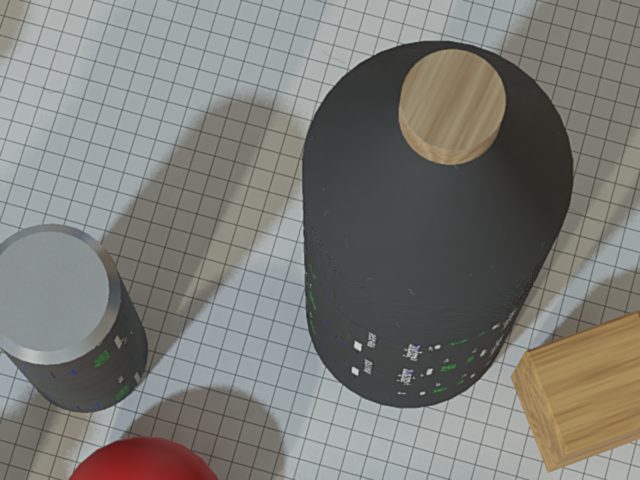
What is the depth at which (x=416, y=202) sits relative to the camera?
62.4cm

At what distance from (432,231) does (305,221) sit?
7.6 centimetres

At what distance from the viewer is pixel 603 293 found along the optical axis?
2.940 ft

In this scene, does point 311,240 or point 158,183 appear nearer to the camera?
point 311,240

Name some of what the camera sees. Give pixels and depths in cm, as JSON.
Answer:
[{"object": "can", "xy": [69, 318], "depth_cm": 75.7}]

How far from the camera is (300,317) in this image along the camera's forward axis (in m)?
0.894

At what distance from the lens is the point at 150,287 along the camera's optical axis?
35.29 inches

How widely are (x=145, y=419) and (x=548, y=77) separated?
0.233 meters

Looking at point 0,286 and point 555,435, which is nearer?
point 0,286

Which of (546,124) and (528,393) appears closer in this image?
(546,124)

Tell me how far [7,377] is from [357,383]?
0.501ft

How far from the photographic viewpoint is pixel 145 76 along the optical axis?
0.918m

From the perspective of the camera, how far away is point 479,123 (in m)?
0.590

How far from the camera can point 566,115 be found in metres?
0.914

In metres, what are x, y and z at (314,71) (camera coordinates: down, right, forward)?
(-0.075, -0.002, 0.918)

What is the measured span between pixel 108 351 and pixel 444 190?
0.689ft

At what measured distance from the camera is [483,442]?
882 mm

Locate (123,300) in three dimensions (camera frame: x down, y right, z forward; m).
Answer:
(0.023, -0.073, 0.772)
